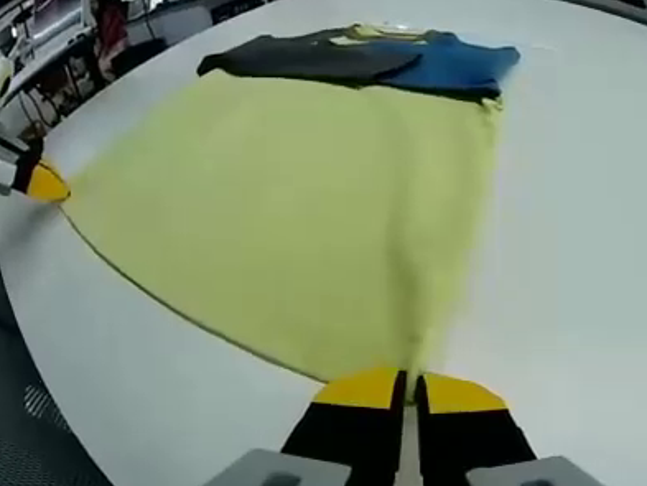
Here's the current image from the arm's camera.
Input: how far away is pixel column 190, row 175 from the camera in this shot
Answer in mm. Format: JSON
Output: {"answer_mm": 245}
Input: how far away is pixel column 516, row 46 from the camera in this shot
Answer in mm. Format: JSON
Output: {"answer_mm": 342}
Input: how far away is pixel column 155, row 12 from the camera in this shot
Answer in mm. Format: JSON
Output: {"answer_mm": 1921}
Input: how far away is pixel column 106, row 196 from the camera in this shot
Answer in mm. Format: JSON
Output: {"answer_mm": 257}
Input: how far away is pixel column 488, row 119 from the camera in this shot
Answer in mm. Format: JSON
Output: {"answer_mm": 228}
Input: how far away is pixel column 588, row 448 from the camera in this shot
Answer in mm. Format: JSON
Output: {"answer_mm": 85}
